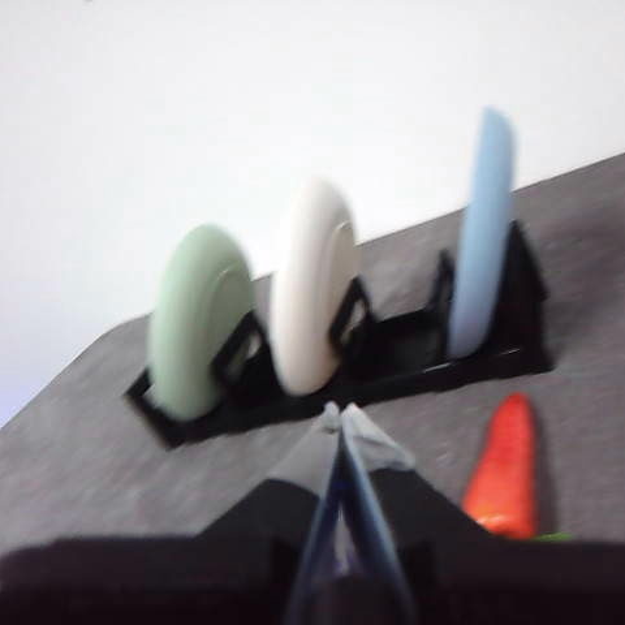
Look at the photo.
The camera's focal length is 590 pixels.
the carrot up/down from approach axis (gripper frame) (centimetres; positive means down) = 14.1
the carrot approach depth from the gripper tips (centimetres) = 14.7
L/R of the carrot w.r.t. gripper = right
